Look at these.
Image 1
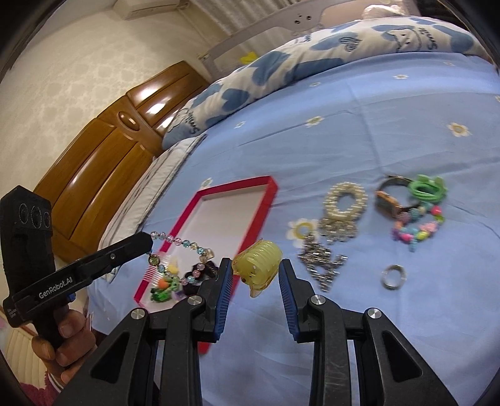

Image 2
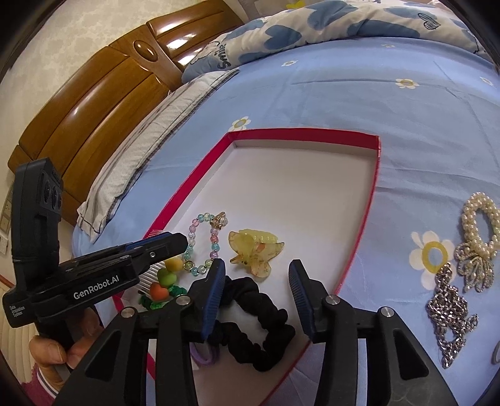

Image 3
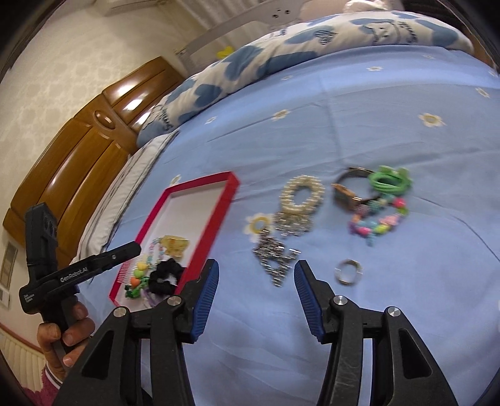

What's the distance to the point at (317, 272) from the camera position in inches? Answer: 6.9 in
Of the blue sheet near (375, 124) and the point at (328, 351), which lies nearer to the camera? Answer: The point at (328, 351)
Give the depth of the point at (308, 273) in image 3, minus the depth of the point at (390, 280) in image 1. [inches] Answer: -1.4 in
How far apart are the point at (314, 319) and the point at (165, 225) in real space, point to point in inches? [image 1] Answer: 19.8 in
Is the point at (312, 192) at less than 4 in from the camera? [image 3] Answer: No
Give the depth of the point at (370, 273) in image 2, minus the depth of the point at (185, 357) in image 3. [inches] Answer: -2.3 in
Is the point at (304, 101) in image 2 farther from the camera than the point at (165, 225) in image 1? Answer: No
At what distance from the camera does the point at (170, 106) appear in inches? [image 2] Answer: 19.8 in
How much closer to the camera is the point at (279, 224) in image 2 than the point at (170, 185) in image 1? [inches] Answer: 20.7 in
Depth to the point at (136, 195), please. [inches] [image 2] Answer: 15.0 in
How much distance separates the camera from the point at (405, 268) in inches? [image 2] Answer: 4.0 in
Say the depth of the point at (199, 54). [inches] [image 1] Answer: 50.3 in
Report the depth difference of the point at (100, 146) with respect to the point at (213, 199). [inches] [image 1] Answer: 14.1 in
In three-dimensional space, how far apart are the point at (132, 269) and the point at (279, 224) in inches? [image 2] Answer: 5.0 in
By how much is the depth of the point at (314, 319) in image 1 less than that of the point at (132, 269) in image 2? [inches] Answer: 1.0 in
